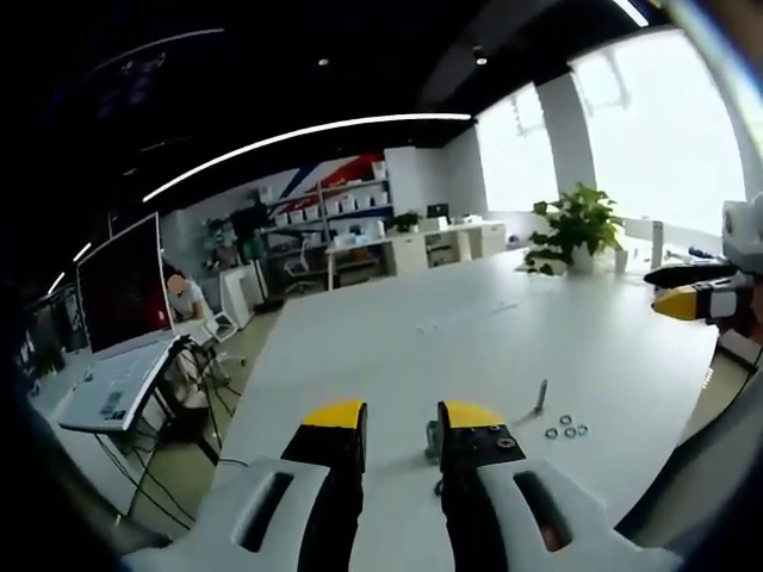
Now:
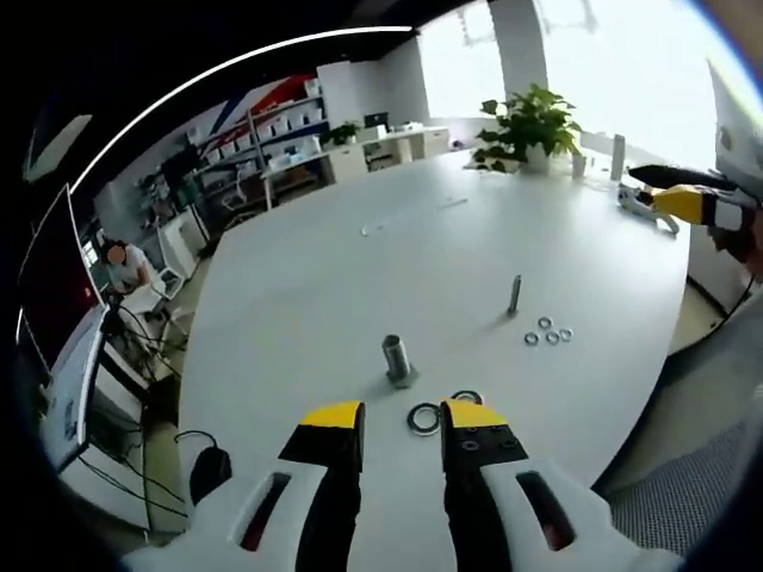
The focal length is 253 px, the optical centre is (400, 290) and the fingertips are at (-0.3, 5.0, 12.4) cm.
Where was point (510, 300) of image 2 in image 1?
[537, 401]
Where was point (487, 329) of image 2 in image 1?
[514, 424]
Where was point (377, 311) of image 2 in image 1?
[423, 400]
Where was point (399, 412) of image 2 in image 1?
[431, 482]
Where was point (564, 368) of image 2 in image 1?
[577, 457]
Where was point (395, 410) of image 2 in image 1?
[427, 481]
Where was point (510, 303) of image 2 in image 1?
[537, 403]
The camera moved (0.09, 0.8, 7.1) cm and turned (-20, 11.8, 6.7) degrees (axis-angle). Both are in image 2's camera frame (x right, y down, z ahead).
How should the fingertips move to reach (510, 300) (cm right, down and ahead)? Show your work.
Same point in image 1: (537, 401)
Lens distortion: too large to triangulate
Depth by eye: about 30.3 cm
Right of the camera: about 14.2 cm
Down from the camera: about 1.4 cm
Offset = (right, down, depth) - fingertips = (14.2, 1.4, 30.3) - (-0.3, 5.0, 12.4) = (14.5, -3.6, 17.9) cm
Between the fingers? no
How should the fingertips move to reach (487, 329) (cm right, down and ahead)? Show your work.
Same point in image 1: (514, 424)
Lens distortion: too large to triangulate
Depth by eye: about 30.5 cm
Right of the camera: about 11.0 cm
Down from the camera: about 5.0 cm
Offset = (right, down, depth) - fingertips = (11.0, 5.0, 30.5) - (-0.3, 5.0, 12.4) = (11.3, 0.0, 18.1) cm
Between the fingers? no
